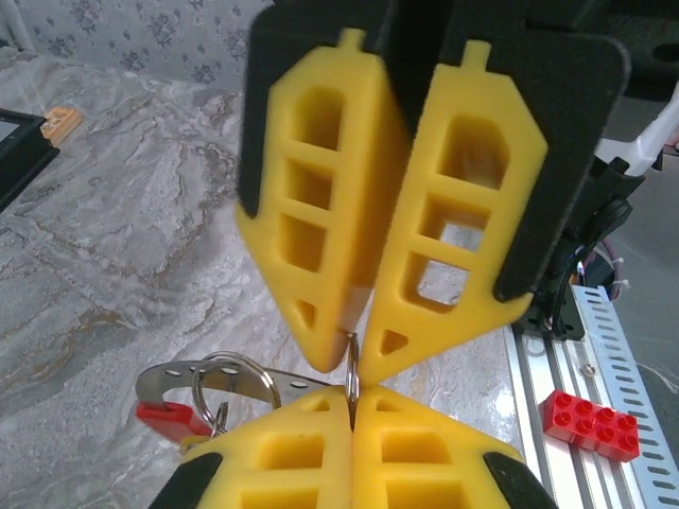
closer to fingertips, the perforated metal strip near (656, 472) vs the red toy block near (576, 421) = red toy block
